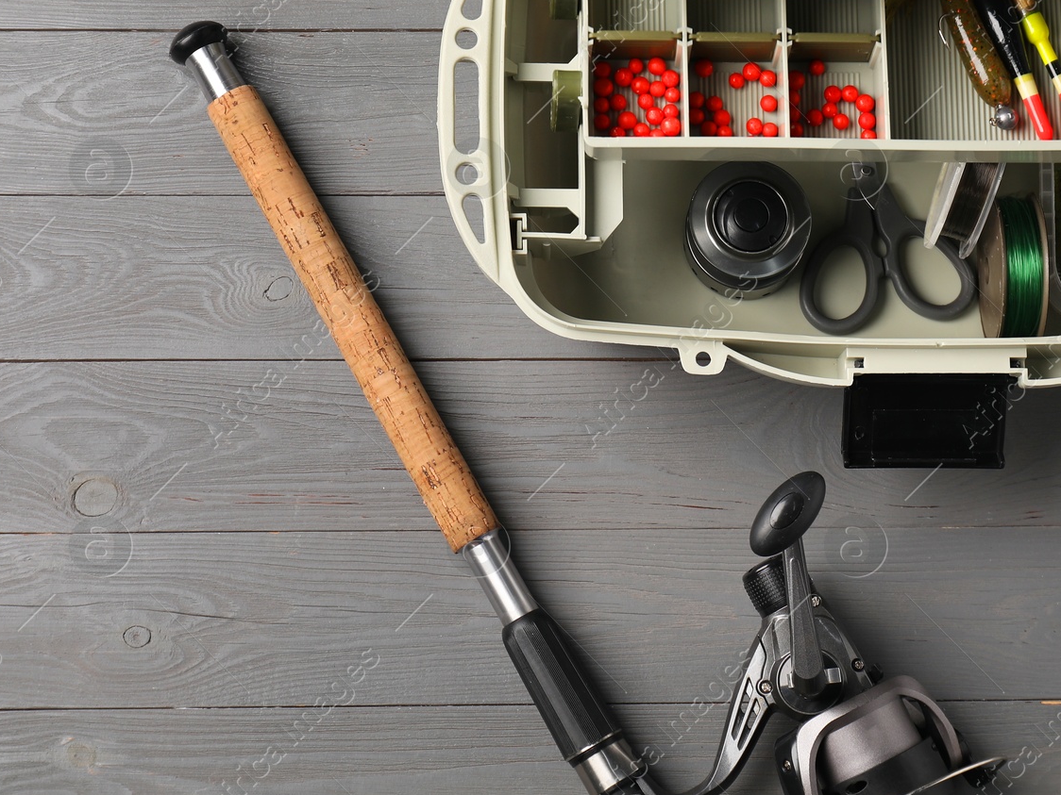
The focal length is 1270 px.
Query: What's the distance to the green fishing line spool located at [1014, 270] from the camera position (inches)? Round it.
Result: Roughly 21 inches from the viewpoint.
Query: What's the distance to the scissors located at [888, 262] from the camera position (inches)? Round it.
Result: Roughly 22 inches from the viewpoint.
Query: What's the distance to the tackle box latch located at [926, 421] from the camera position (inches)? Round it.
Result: Roughly 21 inches from the viewpoint.
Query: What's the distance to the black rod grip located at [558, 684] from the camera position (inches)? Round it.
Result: Roughly 22 inches from the viewpoint.
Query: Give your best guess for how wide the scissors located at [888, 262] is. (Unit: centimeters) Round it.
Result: roughly 7 centimeters
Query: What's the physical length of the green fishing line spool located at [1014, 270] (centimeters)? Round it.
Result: My estimate is 6 centimeters.
